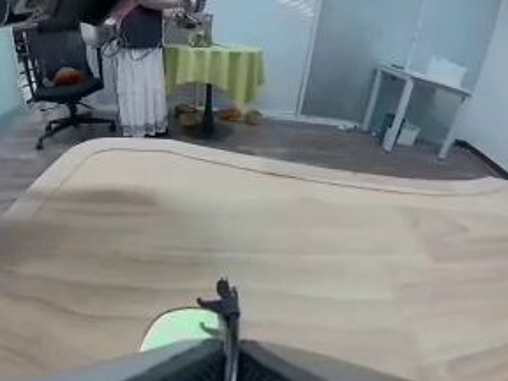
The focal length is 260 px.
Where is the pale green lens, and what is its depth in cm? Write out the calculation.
Position in the image: (175, 328)
Opposite edges: (148, 332), (221, 320)
Apparent size = √((221 - 148)² + (332 - 320)²) = 74 px
Actual size ≈ 4.0 cm
Depth = focal length × actual size / apparent size = 260 × 4.0 / 74 = 14.1 cm
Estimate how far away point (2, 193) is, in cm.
147.8
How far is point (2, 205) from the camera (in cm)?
137.4
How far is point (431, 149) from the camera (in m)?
2.733
